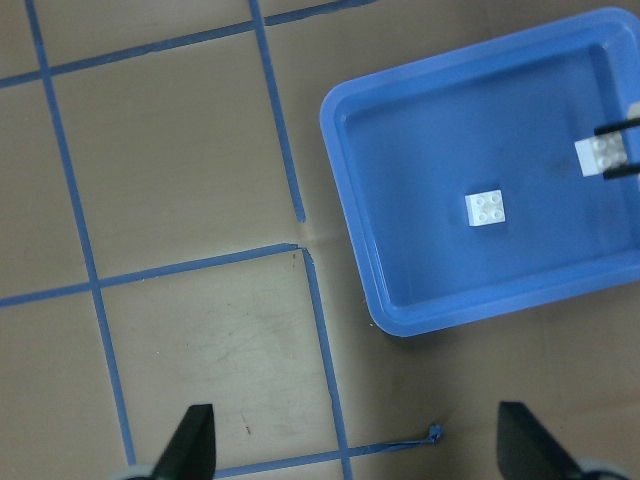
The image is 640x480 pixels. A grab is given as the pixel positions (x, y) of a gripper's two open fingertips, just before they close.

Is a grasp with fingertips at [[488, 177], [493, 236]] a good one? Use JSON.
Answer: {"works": true}

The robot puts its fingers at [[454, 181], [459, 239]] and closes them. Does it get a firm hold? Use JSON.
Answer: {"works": false, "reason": "slips"}

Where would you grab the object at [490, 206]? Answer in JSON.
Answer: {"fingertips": [[456, 213], [508, 203]]}

